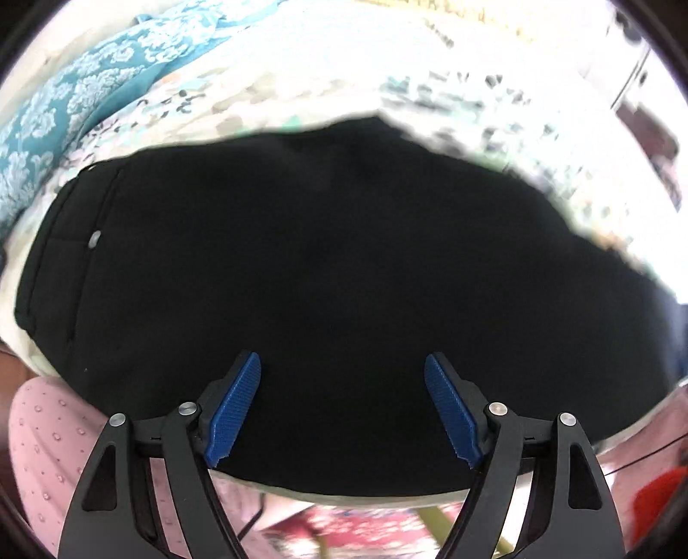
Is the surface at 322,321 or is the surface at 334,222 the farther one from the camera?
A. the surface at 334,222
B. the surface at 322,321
A

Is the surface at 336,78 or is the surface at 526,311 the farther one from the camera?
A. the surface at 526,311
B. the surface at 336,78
B

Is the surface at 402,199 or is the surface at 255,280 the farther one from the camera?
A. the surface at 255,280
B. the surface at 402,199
B

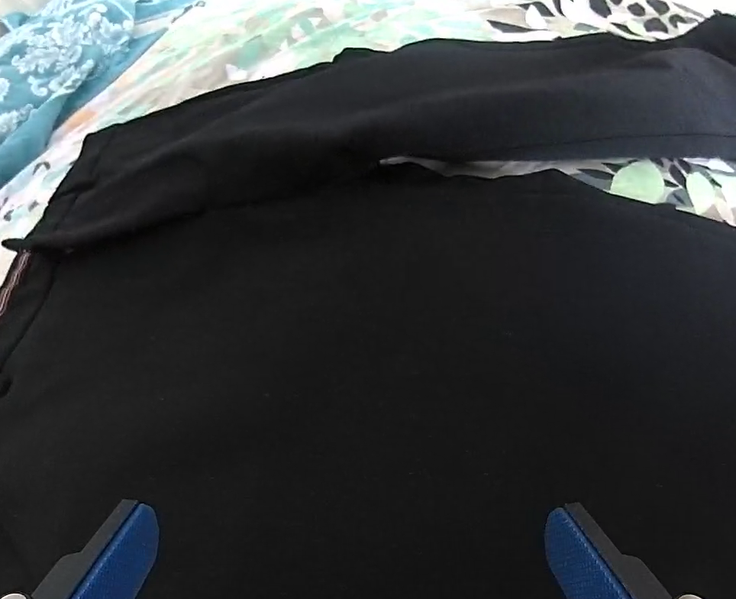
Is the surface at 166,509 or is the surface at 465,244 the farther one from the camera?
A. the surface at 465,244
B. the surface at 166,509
A

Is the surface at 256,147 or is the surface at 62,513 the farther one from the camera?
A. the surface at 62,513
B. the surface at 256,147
B

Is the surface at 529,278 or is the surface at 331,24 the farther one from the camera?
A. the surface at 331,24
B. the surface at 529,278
A

